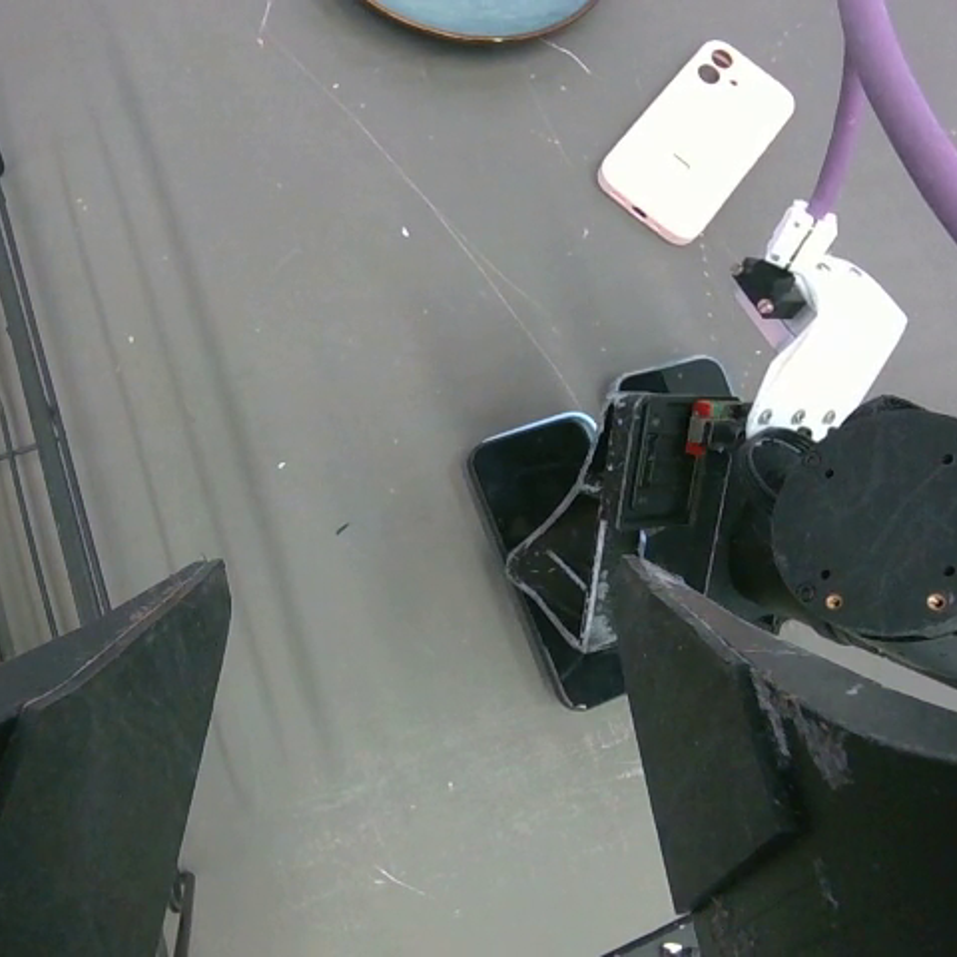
(1) Quick check: the cased phone located at 696,140 wider than 6.3 in?
Solution: No
(2) How far away does the cased phone located at 696,140 sit from the point where this was shot? I need it in inches.
Solution: Roughly 19.7 in
